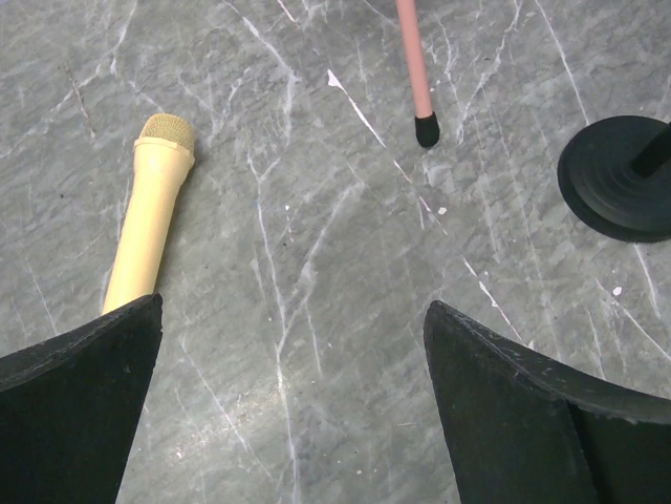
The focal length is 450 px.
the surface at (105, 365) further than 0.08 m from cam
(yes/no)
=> yes
